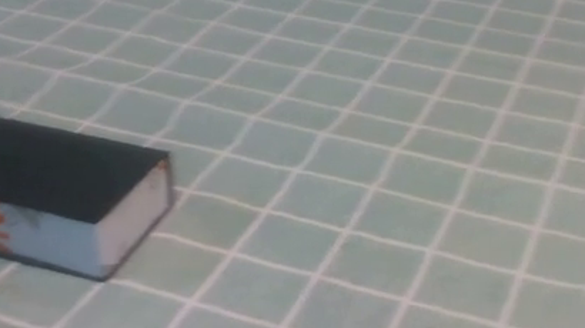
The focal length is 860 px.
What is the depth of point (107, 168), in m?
0.446
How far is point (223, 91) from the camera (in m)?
0.627
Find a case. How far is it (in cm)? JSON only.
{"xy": [46, 200], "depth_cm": 42.1}
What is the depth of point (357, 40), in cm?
70.7
